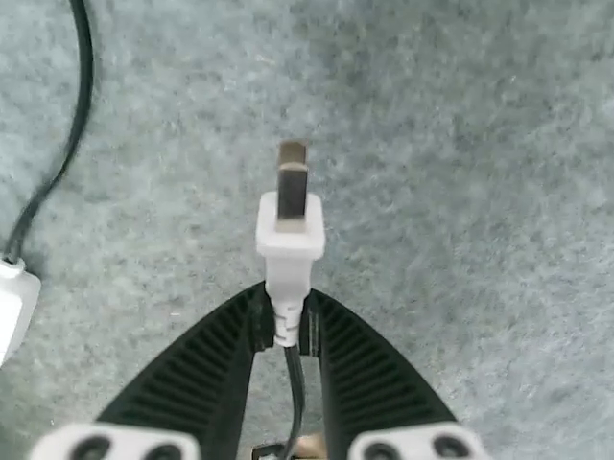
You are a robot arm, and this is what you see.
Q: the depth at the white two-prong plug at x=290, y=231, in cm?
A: 10.3
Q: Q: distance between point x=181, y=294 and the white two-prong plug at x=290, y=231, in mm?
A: 120
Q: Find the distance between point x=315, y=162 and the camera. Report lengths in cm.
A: 17.3
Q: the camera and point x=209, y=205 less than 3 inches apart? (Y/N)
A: N
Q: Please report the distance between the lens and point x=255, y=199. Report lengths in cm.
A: 18.1
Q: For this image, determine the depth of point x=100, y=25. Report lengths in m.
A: 0.155
